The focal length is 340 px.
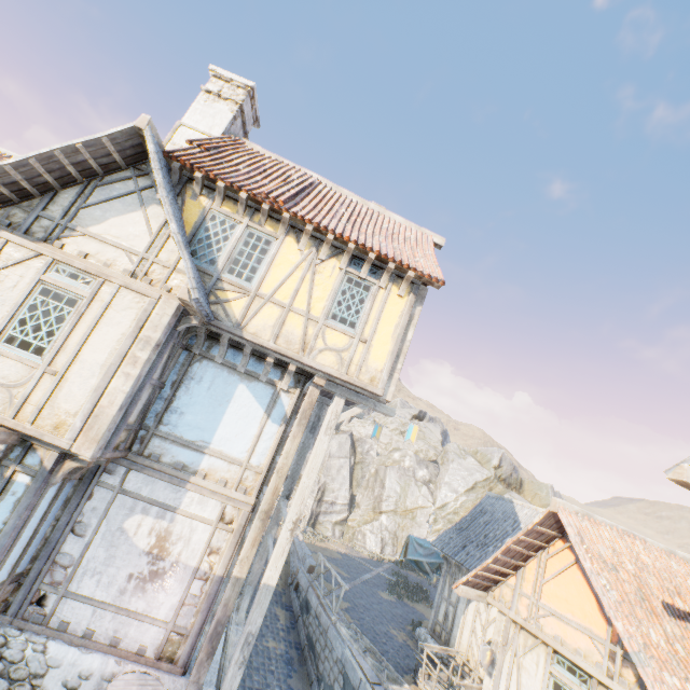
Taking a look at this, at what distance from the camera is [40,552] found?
20.3 ft

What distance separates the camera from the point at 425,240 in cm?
1056

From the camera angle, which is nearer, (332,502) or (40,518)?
(40,518)

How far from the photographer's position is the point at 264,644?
12.7 m

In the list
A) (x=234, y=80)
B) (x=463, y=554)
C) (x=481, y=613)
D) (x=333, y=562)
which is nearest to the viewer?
(x=234, y=80)

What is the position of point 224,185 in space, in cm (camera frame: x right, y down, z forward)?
(-261, -346, 750)

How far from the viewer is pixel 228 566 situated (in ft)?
22.0

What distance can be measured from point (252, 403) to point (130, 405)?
227cm

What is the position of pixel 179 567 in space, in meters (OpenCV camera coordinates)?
(-3.15, 4.24, 6.57)

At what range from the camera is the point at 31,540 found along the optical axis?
5895 mm

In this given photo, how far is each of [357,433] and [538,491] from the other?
21.8 m

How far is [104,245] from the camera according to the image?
6.86 m

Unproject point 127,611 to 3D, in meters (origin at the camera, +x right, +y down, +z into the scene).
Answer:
(-3.92, 4.81, 6.22)

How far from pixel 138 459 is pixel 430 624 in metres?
13.8

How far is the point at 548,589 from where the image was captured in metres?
8.40

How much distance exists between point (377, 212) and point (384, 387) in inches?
238

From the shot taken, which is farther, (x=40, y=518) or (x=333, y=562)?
(x=333, y=562)

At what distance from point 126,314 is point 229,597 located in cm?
562

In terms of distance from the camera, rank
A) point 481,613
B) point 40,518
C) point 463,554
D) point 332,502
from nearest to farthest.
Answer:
point 40,518 < point 481,613 < point 463,554 < point 332,502

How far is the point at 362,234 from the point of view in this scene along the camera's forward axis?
870 cm

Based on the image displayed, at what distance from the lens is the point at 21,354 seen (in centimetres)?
595

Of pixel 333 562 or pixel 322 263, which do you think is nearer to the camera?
pixel 322 263

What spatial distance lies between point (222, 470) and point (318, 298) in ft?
13.7
